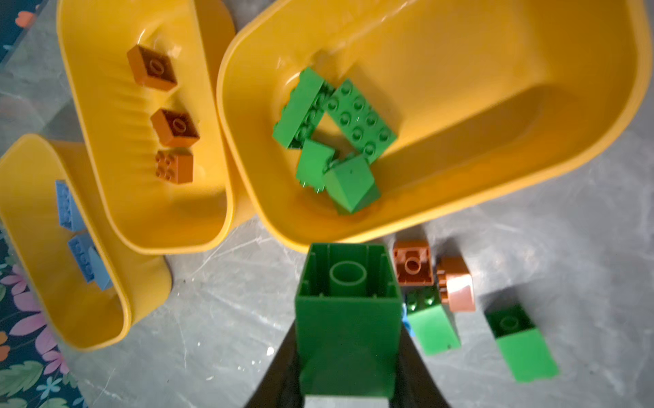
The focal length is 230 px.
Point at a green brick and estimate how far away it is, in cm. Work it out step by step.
Pixel: (518, 337)
Edge pixels: (502, 353), (541, 334)
Size in the image = sqrt((541 - 502)^2 + (353 - 334)^2) = 43 px
Actual size ≈ 3.2 cm
Distance from the camera = focal length * actual size / size in the image = 230 * 3.2 / 43 = 17.1 cm
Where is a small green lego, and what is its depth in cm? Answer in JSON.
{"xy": [303, 112], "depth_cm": 19.1}
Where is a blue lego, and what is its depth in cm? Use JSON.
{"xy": [71, 221], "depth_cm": 31.7}
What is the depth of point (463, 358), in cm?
22.5
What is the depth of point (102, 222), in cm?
25.6
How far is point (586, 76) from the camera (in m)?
0.14
